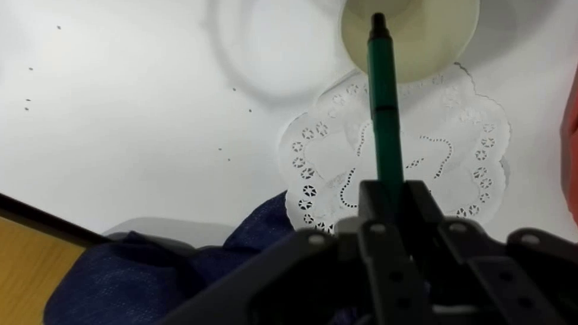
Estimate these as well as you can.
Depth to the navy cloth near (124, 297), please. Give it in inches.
Close to 17.4 inches.
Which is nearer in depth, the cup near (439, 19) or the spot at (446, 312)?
Going with the spot at (446, 312).
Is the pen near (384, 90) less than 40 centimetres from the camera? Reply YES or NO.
YES
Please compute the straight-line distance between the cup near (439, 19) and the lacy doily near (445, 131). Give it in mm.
Estimated: 170 millimetres.
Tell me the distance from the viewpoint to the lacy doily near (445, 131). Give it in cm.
Around 43.6 centimetres.
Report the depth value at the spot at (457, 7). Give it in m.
0.276 metres, roughly.
